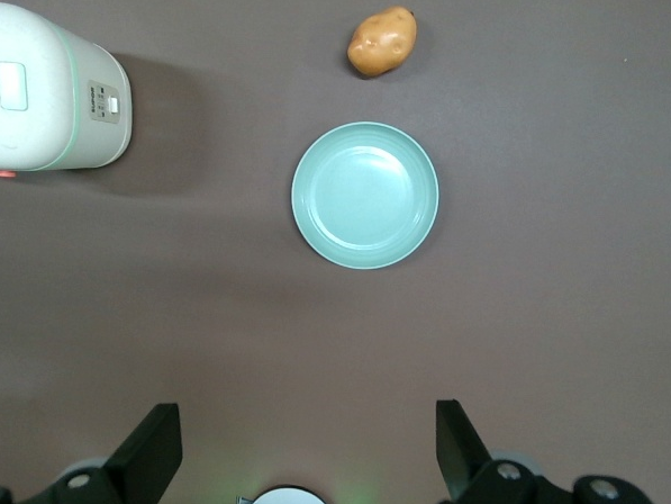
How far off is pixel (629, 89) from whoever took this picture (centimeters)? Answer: The camera depth at pixel (629, 89) is 56.0 cm.
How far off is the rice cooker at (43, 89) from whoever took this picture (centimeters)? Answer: The distance from the camera to the rice cooker at (43, 89) comes out to 42.5 cm.
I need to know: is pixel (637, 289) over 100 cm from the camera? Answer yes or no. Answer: No
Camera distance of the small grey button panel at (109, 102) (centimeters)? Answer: The small grey button panel at (109, 102) has a depth from the camera of 51.9 cm.
